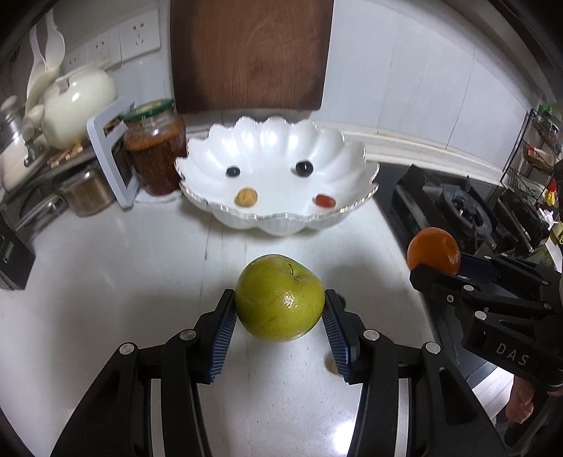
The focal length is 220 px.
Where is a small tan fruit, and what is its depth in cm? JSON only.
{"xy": [245, 197], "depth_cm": 27.4}
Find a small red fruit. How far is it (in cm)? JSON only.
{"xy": [324, 200], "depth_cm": 28.9}
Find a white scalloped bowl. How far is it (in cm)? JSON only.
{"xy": [278, 148], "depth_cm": 38.1}
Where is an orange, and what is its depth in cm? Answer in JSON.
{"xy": [434, 250], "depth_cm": 12.0}
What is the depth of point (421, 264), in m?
0.125
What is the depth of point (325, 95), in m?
0.349
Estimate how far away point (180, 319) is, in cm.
19.5
